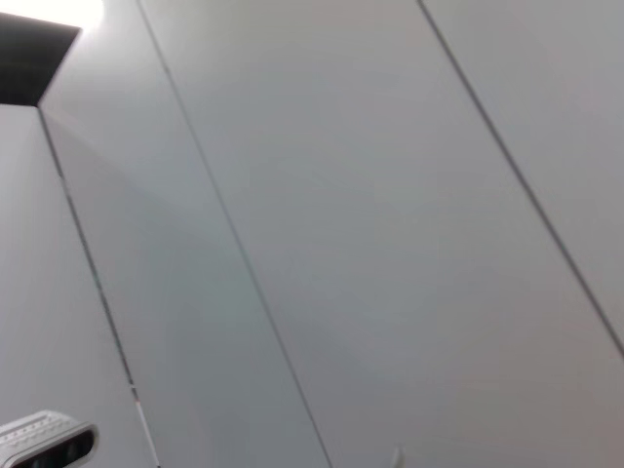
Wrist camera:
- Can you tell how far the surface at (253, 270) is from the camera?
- ~83.7 centimetres
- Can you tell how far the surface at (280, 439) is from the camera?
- ~82.5 centimetres
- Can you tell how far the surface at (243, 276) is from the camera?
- ~85.2 centimetres
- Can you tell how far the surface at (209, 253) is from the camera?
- ~90.0 centimetres
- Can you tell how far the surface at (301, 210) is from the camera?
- ~76.4 centimetres
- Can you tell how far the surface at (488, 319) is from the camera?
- ~60.5 centimetres
